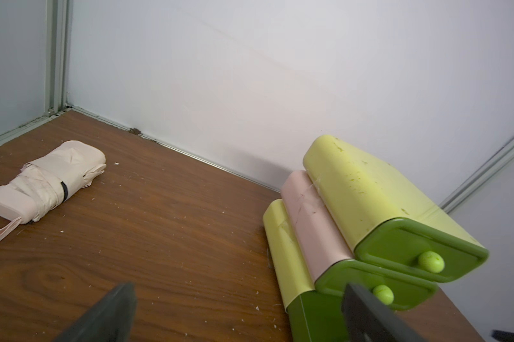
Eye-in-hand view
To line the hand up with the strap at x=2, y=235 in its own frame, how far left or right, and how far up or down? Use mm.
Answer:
left by 258, down by 85
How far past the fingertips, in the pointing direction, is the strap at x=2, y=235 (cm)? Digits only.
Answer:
12.1
